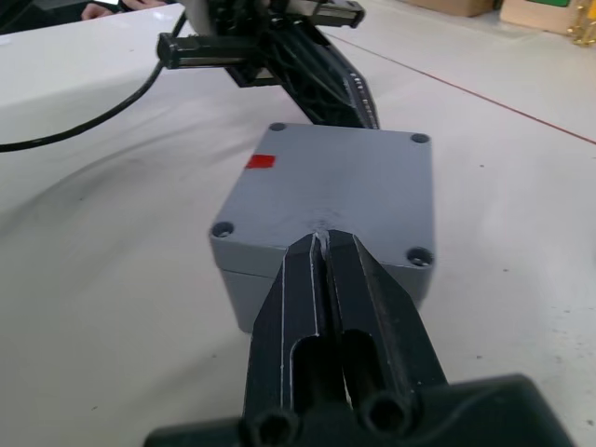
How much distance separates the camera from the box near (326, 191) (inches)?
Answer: Maybe 4.7 inches.
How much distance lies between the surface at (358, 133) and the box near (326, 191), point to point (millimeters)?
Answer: Close to 36 millimeters.
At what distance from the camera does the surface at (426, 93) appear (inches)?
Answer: Close to 11.2 inches.
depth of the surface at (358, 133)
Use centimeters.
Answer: Looks like 14.2 centimeters.
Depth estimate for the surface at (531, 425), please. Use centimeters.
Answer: It's about 4.9 centimeters away.
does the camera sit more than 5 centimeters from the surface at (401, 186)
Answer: yep
